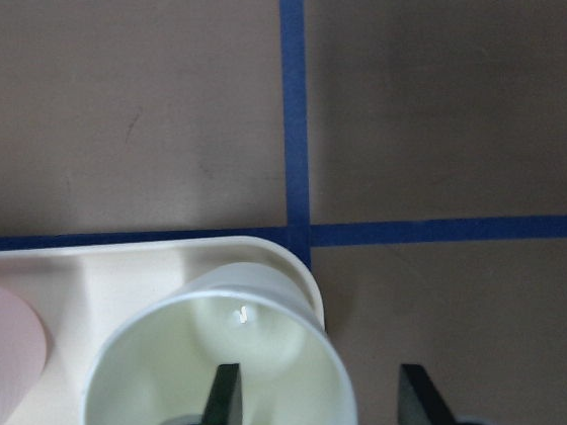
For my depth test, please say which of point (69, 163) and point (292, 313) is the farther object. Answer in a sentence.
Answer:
Comparing point (69, 163) with point (292, 313), the object at greater depth is point (69, 163).
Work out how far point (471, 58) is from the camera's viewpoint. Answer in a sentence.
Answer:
The distance between the camera and point (471, 58) comes out to 19.7 centimeters.
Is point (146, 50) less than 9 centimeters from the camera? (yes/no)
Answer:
No
